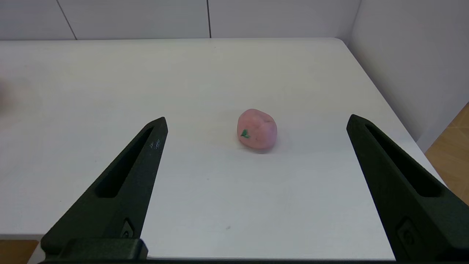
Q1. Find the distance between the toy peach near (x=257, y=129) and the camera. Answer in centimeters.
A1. It's 31.5 cm away.

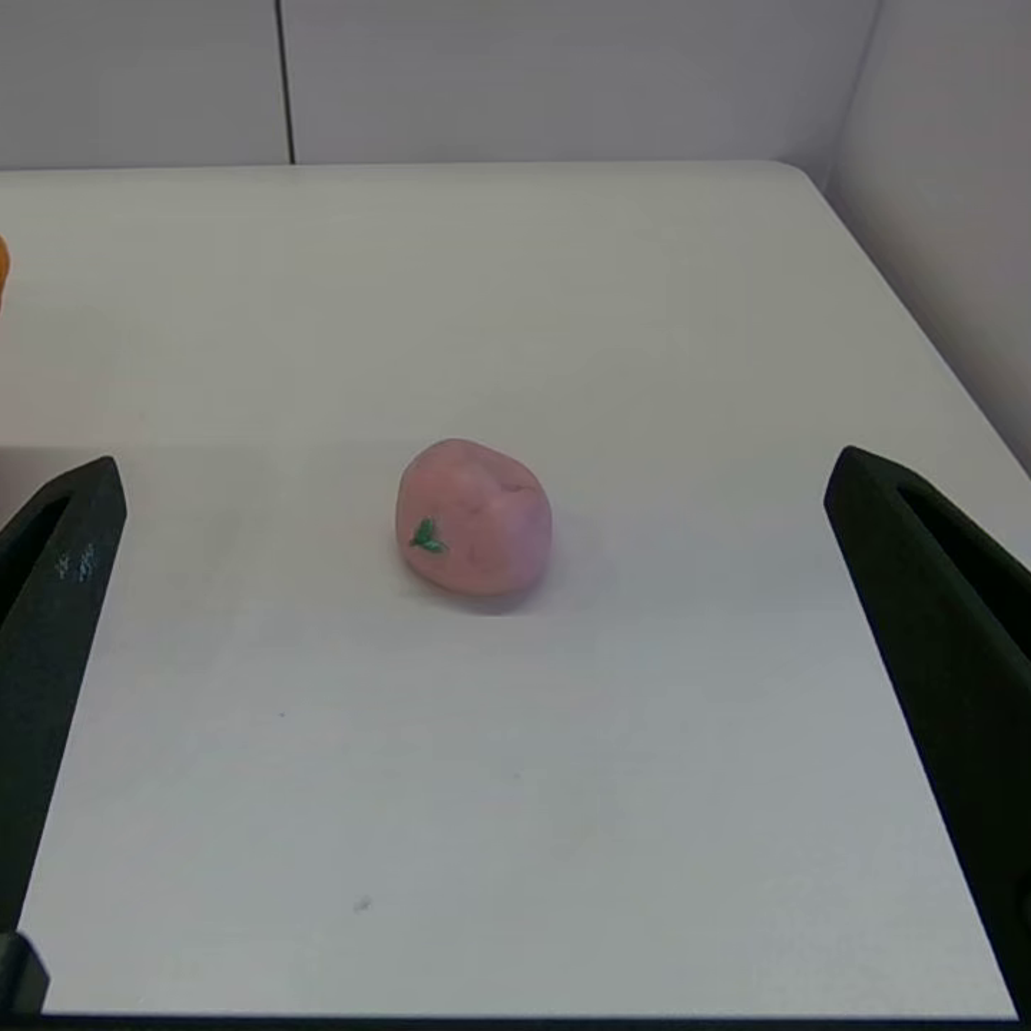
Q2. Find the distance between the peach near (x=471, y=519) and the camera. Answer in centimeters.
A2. It's 31.6 cm away.

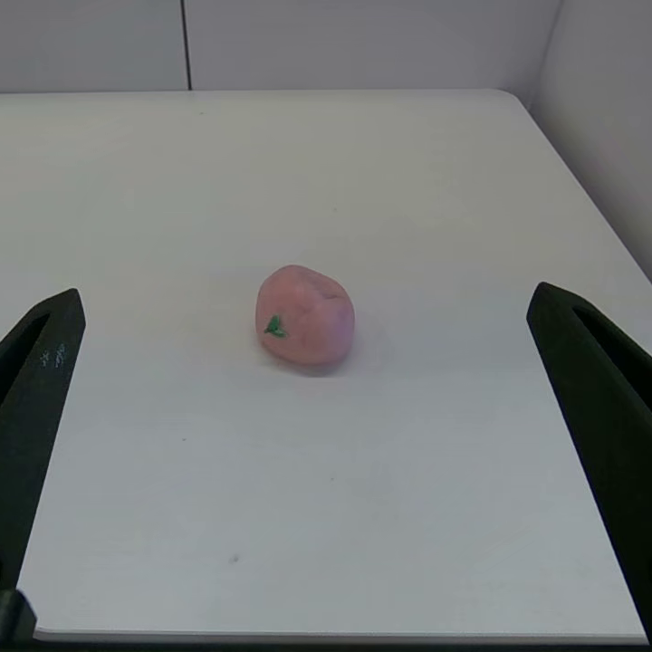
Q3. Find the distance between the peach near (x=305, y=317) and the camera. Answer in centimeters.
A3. It's 31.5 cm away.

